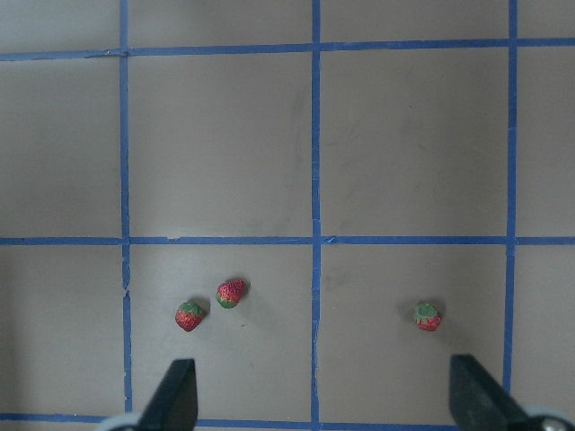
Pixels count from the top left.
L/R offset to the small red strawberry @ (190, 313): Left by 13.5 centimetres.
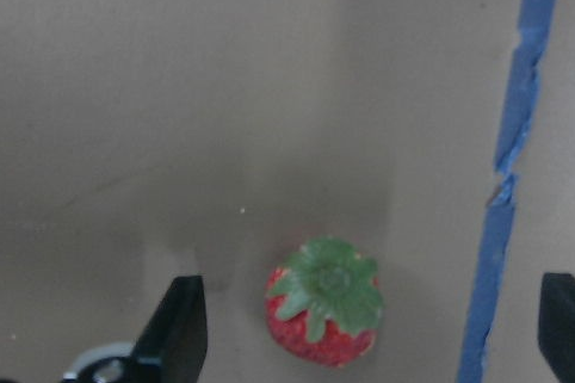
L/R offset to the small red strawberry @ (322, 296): Left by 1.3 centimetres.
